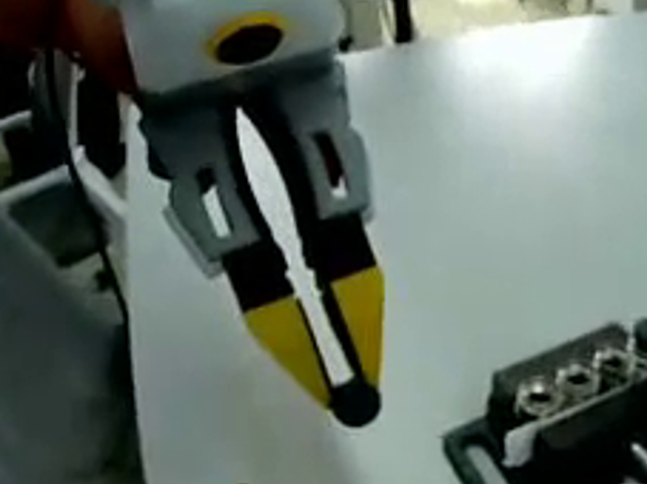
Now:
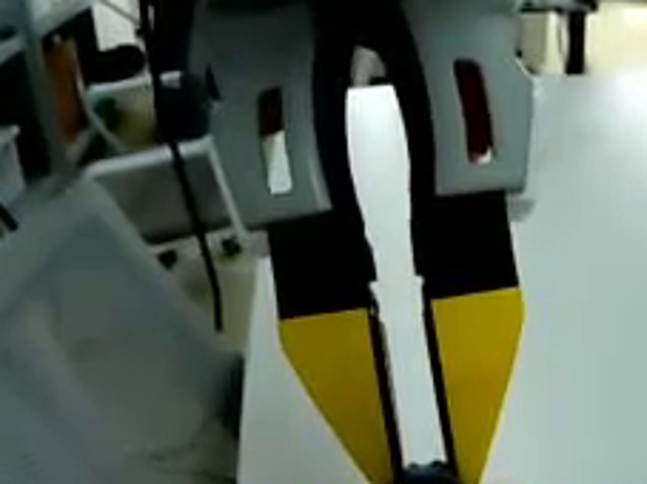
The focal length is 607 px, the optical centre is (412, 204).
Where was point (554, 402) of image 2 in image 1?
[414, 310]
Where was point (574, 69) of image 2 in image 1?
[403, 38]
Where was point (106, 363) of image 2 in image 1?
[4, 338]
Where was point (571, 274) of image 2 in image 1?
[414, 205]
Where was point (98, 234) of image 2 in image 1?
out of view
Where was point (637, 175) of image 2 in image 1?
[467, 116]
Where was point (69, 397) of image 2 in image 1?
out of view
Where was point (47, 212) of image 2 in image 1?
out of view
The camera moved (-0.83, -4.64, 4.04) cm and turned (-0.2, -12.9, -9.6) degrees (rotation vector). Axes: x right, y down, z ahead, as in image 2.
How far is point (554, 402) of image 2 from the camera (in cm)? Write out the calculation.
Same point in image 1: (414, 310)
Lens distortion: too large to triangulate
Depth by eye: about 35.6 cm
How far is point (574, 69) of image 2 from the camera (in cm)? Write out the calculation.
Same point in image 1: (403, 38)
Lens distortion: too large to triangulate
Depth by eye: about 105.4 cm
